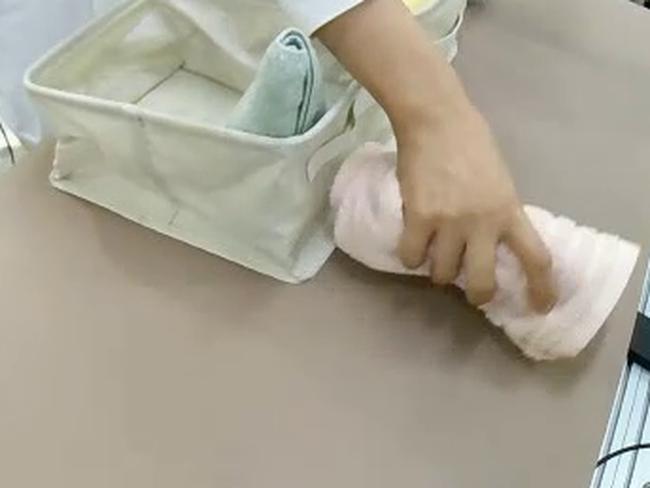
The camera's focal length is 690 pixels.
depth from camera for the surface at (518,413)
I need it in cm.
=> 48.4 centimeters
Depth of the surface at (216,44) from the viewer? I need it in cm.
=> 68.1 centimeters
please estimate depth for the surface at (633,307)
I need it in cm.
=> 56.0 centimeters
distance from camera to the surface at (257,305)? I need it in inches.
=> 21.3 inches
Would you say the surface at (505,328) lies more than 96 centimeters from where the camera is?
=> No
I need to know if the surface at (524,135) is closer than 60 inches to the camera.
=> Yes
